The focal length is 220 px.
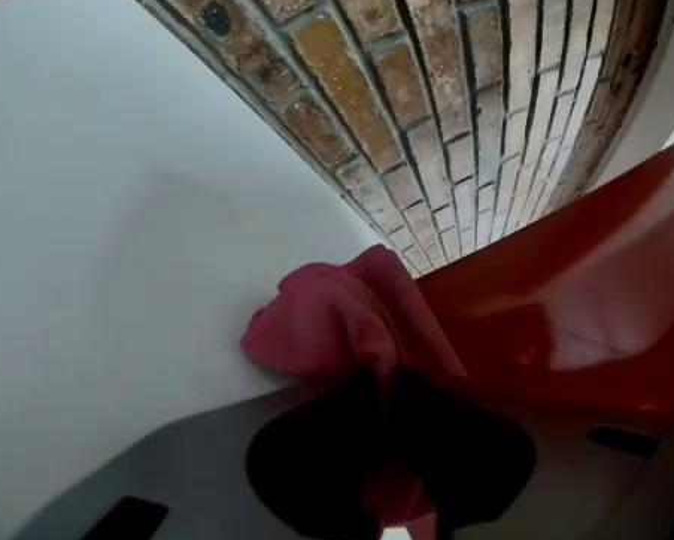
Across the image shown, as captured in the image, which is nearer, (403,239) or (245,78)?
(245,78)

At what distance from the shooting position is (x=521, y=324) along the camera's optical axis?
10.6 centimetres

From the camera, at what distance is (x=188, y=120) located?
0.435 feet

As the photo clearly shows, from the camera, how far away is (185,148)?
12.7 centimetres

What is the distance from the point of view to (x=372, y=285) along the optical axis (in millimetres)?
120

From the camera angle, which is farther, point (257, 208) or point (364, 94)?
point (364, 94)

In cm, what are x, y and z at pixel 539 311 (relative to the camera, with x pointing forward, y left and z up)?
(10.2, -12.2, -2.8)

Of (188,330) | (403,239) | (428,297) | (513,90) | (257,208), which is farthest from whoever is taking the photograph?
(403,239)

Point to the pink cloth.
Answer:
(330, 315)

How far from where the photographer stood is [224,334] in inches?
4.41

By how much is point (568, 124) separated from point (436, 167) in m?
0.324

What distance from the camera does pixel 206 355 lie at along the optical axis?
9.9cm

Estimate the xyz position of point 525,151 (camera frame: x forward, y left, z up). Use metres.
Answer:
(0.319, -0.377, 0.245)

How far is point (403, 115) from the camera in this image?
0.810 feet

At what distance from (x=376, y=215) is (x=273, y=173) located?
0.271m

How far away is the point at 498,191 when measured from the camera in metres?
0.437

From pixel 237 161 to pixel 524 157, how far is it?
0.523 metres

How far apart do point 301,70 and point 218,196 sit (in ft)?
0.533
